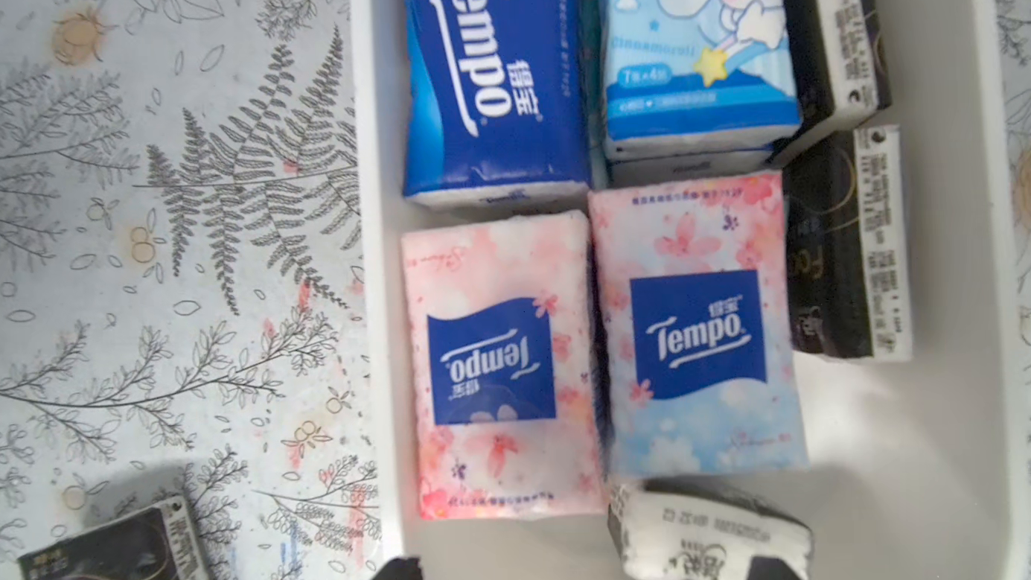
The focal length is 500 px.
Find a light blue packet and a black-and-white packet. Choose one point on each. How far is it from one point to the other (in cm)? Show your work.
Light blue packet: pixel (695, 8), depth ≈ 12.8 cm
Black-and-white packet: pixel (712, 539), depth ≈ 12.5 cm
Offset across the image ≈ 12.6 cm
Depth offset = 12.8 - 12.5 = 0.3 cm
Total distance = √(offset across the image² + depth offset²) = √(12.6² + 0.3²) = 12.6 cm
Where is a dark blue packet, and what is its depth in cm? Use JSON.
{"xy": [494, 55], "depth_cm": 13.0}
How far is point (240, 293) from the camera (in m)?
0.196
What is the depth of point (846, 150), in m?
0.141
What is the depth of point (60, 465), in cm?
19.7
